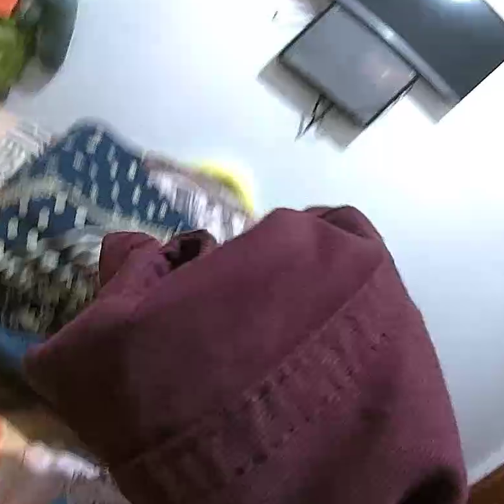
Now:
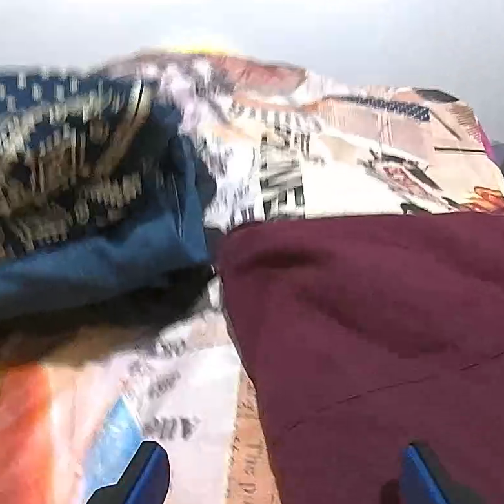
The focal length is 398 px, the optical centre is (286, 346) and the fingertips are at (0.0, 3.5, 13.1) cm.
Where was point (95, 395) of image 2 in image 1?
[39, 478]
